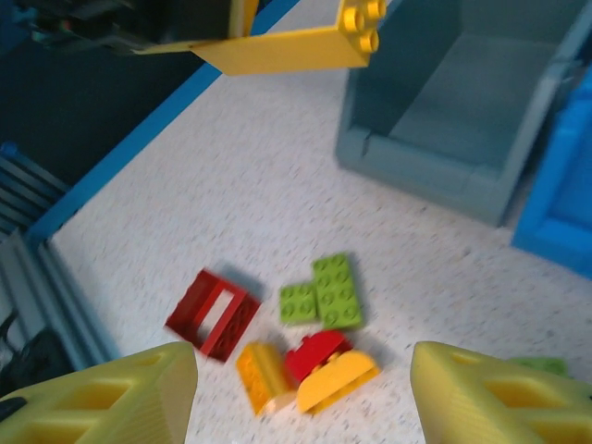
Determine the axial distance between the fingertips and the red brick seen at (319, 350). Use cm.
Approx. 13.2 centimeters.
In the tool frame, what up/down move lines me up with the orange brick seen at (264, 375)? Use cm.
Down by 15.0 centimeters.
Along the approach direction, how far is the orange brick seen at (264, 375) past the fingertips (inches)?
Approx. 5.0 inches.
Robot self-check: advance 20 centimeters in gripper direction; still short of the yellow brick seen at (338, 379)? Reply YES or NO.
NO.
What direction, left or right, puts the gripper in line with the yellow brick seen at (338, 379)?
Right.
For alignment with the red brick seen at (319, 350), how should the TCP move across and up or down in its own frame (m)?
Right by 0.015 meters, down by 0.130 meters.
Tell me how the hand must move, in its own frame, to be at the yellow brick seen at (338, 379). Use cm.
Right by 2.7 centimeters, down by 13.7 centimeters, forward by 11.2 centimeters.
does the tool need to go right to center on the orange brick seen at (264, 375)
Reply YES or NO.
NO.
